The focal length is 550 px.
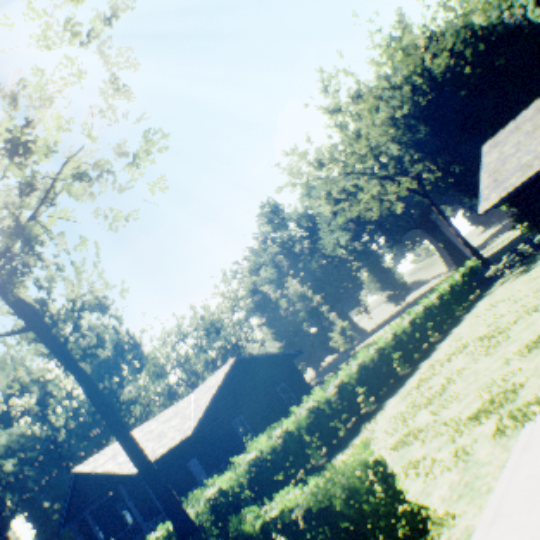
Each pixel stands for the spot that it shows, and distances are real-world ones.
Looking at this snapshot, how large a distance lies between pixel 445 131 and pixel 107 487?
36.4 m

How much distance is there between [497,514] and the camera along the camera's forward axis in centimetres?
1081

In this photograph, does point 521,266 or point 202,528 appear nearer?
point 202,528

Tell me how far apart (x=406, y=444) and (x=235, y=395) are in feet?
58.7

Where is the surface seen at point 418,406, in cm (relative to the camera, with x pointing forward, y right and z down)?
(2321, 561, 527)

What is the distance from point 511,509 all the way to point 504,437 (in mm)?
3706

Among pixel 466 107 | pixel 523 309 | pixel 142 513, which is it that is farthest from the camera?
pixel 466 107

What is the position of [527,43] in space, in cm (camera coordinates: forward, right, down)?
(4001, 1729, -1569)

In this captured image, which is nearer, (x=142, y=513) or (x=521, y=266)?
(x=142, y=513)

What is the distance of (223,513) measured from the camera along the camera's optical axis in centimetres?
2202

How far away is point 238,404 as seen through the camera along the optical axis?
3544cm

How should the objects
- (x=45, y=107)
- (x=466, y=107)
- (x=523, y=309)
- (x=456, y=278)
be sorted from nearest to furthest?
(x=45, y=107) < (x=523, y=309) < (x=466, y=107) < (x=456, y=278)

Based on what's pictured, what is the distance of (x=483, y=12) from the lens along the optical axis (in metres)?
41.1

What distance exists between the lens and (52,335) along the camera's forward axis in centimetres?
1948

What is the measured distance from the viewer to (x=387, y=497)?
35.5 feet

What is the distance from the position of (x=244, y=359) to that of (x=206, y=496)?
53.9 ft

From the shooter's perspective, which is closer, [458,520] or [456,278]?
[458,520]

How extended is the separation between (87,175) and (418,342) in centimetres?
2787

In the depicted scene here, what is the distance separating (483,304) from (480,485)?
28.4 m

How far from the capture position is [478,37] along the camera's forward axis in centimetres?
4391

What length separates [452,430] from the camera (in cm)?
1736

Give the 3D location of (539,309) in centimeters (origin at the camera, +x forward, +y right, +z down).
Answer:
(2535, 1107, 155)

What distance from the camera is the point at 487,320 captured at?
32097 millimetres
